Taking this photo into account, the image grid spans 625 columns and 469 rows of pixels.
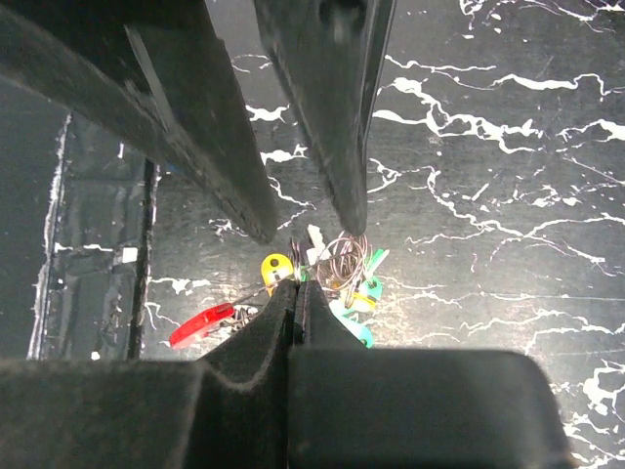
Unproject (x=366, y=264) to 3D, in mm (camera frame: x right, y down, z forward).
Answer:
(39, 21, 299)

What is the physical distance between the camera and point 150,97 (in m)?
0.087

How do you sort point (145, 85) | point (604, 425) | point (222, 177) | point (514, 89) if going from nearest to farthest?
point (145, 85) < point (222, 177) < point (604, 425) < point (514, 89)

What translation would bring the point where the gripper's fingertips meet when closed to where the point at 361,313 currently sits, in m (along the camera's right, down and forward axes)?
(0.039, 0.036, 0.146)

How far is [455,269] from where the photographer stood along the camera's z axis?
11.74 inches

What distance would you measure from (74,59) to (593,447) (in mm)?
354

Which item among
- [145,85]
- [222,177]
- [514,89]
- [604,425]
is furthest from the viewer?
[514,89]

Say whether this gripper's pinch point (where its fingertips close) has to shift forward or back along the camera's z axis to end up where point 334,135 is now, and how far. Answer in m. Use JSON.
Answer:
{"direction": "back", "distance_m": 0.054}

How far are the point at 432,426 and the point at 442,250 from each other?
284 millimetres

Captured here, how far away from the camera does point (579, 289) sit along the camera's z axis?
29.4 centimetres

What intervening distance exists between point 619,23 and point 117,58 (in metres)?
0.392

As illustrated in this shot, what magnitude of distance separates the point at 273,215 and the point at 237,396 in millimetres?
100

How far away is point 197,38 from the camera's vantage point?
0.106 m

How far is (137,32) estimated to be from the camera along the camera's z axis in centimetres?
8.2

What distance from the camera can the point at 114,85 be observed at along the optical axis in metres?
0.082

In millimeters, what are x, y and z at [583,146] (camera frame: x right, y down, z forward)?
(202, -66, 310)

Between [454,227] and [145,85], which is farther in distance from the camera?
[454,227]

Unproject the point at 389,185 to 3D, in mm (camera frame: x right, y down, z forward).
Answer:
(56, -36, 309)

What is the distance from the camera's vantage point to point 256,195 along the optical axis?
129mm

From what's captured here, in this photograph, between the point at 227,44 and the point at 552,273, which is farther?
the point at 227,44

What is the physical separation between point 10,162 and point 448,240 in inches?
12.94

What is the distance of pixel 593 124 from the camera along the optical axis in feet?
1.024

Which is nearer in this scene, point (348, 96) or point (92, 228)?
point (348, 96)

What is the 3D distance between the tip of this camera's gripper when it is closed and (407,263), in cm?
16.7

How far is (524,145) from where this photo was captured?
0.311m

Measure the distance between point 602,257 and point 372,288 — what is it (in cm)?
16.7

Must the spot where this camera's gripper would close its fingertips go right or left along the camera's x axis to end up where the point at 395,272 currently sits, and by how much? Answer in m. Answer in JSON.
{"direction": "right", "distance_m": 0.064}
